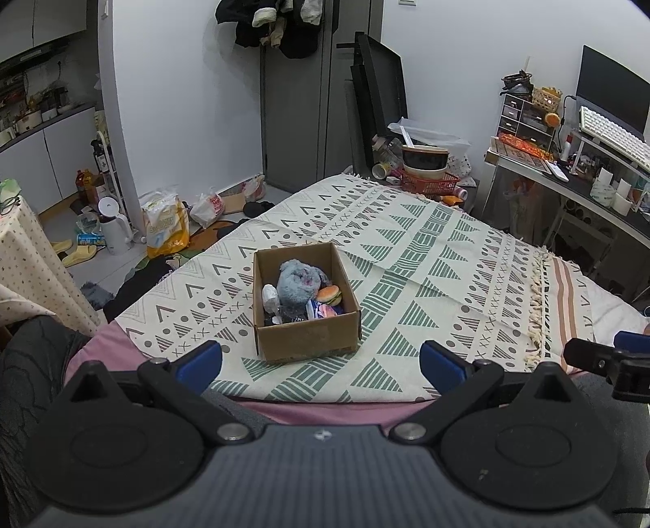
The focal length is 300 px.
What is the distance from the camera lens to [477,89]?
3.179 ft

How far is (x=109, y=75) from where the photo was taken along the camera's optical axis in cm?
90.6

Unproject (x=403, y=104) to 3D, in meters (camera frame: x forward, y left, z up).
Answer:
(1.185, -0.368, 0.748)

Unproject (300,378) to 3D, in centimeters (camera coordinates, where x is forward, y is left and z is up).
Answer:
(43.7, 3.3, -16.3)

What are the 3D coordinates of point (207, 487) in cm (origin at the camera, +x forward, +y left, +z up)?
(4.1, 2.1, -3.9)

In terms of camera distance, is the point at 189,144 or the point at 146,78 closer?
the point at 146,78

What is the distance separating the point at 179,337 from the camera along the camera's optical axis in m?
0.510

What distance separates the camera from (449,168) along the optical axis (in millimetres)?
1061

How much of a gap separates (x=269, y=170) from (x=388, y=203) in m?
1.313

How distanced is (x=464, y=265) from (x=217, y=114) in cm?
150.0

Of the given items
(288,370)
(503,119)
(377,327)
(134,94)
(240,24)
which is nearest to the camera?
(288,370)

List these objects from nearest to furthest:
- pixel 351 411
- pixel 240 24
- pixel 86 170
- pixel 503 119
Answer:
pixel 351 411 < pixel 503 119 < pixel 240 24 < pixel 86 170

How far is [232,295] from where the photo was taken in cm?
60.4

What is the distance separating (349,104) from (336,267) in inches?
29.41

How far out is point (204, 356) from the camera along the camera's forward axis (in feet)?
0.380

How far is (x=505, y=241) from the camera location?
0.756 meters

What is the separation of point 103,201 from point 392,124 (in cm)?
140.9

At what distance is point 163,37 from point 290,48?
0.652 m

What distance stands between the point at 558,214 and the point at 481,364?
1183 mm

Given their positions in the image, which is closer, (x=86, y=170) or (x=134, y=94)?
(x=134, y=94)

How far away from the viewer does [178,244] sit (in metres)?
1.393

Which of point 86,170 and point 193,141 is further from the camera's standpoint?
point 86,170

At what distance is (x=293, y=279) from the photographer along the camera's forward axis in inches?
21.57
